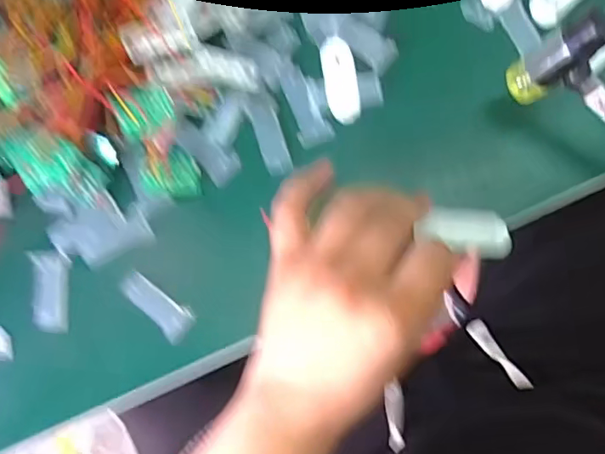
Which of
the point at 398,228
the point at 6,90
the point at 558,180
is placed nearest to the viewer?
the point at 398,228

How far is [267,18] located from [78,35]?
0.394 feet

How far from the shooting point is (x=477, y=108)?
37.1cm

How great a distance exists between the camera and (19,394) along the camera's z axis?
379 mm

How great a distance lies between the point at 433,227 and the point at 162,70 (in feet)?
0.653

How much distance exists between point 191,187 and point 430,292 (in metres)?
0.174

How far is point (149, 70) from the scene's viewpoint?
0.361 meters

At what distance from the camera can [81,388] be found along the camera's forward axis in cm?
37.3

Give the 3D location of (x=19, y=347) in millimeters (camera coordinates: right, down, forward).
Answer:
(-187, 80, 381)

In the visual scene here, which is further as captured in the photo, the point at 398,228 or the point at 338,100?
the point at 338,100

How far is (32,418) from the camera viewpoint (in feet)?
1.228

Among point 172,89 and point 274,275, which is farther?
point 172,89

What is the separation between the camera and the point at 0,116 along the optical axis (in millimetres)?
380

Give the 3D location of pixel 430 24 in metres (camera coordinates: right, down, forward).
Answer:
(0.086, -0.136, 0.368)

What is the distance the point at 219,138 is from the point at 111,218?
0.292 feet

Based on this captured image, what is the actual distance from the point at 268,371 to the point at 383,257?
0.303ft

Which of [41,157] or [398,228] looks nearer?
[398,228]

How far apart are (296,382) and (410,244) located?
98 millimetres

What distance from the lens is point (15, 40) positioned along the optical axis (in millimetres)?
370

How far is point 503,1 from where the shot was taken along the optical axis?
0.358m

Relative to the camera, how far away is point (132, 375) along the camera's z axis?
0.380 meters

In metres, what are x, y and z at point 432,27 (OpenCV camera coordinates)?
(0.087, -0.134, 0.369)

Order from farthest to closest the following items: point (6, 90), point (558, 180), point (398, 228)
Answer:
point (6, 90) > point (558, 180) > point (398, 228)
